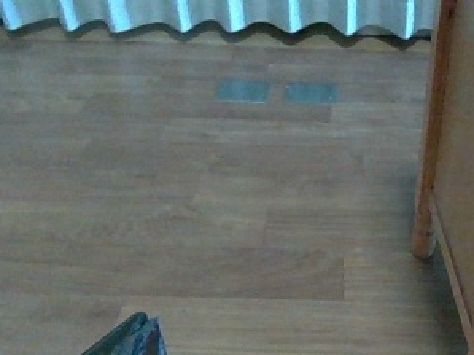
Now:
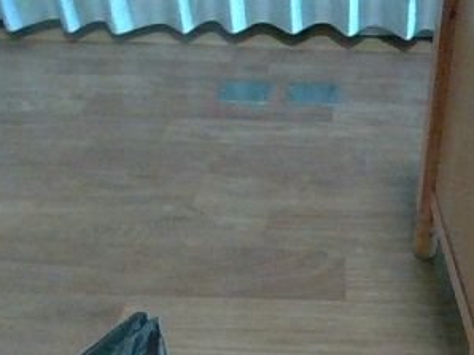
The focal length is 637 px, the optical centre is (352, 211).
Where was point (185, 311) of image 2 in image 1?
[183, 311]
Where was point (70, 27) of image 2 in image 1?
[69, 26]
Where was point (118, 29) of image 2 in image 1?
[117, 28]
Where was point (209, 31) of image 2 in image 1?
[207, 30]
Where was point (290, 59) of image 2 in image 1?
[288, 59]
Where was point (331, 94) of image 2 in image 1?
[329, 94]
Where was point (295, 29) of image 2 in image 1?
[293, 28]
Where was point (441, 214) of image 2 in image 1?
[439, 213]
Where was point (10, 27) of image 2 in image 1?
[9, 26]
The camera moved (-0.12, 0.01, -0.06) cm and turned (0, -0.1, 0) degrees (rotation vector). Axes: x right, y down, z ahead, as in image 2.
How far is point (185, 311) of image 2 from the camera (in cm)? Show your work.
In image 1: (183, 311)
Lens distortion: small
Without the rotation = (183, 311) rotated by (0, 0.1, 0) degrees = (184, 311)
Disparity in x = 184 − 185 = -1 px, too small to triangulate
Estimated depth ≈ 87.2 cm
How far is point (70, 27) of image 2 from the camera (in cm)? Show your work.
In image 1: (69, 26)
Lens distortion: small
Without the rotation = (69, 26) rotated by (0, 0.1, 0) degrees = (70, 26)
Disparity in y = 26 − 27 = -1 px, too small to triangulate
Estimated depth ≈ 178.0 cm
